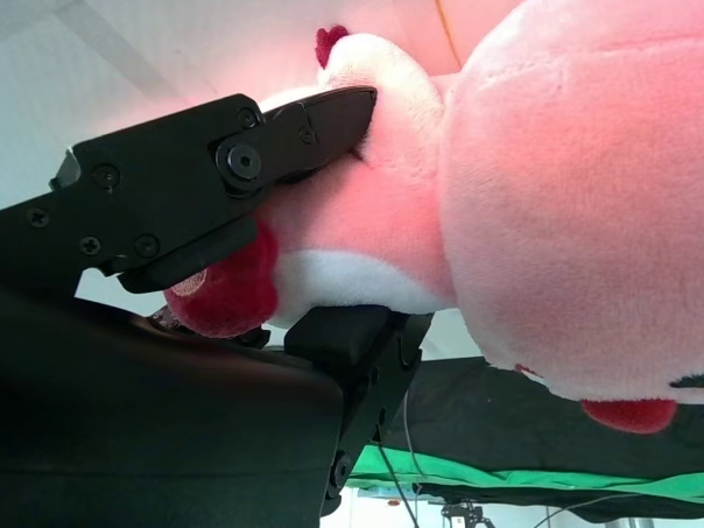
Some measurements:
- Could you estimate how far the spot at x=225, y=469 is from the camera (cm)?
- Its depth is about 6.8 centimeters.
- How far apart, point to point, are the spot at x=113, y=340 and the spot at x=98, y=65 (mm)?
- Roughly 131 millimeters.
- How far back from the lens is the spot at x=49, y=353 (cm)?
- It's roughly 5.1 centimeters from the lens.
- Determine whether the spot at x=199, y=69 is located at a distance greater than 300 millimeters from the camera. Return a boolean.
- false
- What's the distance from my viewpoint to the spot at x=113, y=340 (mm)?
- Its depth is about 57 millimeters.
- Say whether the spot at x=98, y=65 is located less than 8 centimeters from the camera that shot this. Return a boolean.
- false
